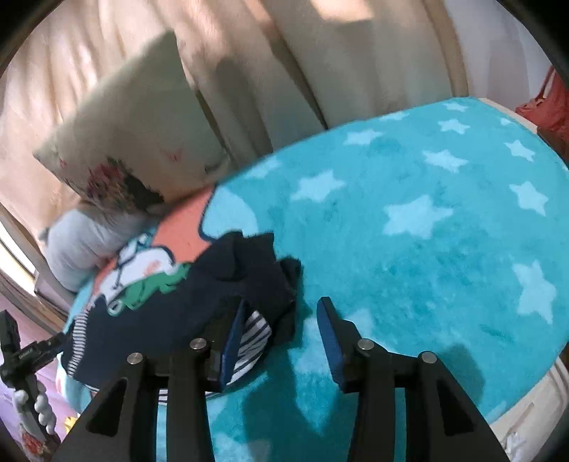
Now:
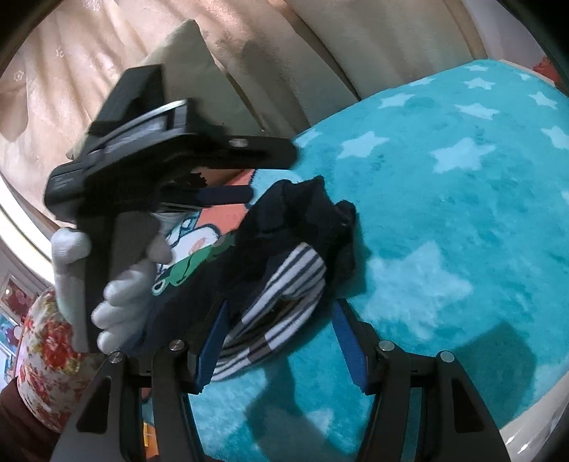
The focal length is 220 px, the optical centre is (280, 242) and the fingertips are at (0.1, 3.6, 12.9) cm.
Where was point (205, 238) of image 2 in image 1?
[159, 262]
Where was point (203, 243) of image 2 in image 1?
[157, 267]
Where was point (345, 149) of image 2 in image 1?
[301, 188]
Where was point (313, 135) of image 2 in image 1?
[273, 165]
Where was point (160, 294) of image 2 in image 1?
[118, 315]
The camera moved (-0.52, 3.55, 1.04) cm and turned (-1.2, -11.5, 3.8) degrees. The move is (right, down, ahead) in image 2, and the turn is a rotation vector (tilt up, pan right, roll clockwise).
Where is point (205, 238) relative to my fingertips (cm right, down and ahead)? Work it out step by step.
Same point in image 1: (159, 262)
Lens distortion: too large to triangulate
Depth by eye ≈ 30.3 cm
Right of the camera ≈ -10.9 cm
Down from the camera ≈ -0.6 cm
Offset = (right, down, depth) − fingertips = (-10.9, -0.6, 30.3) − (0.1, 3.6, 12.9) = (-11.0, -4.2, 17.4) cm
Would closing now pinch that exact spot? no
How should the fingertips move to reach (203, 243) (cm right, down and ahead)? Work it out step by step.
Same point in image 1: (157, 267)
Lens distortion: too large to triangulate
Depth by eye ≈ 29.4 cm
Right of the camera ≈ -10.8 cm
Down from the camera ≈ 0.1 cm
Offset = (right, down, depth) − fingertips = (-10.8, 0.1, 29.4) − (0.1, 3.6, 12.9) = (-10.9, -3.5, 16.5) cm
Would closing now pinch that exact spot? no
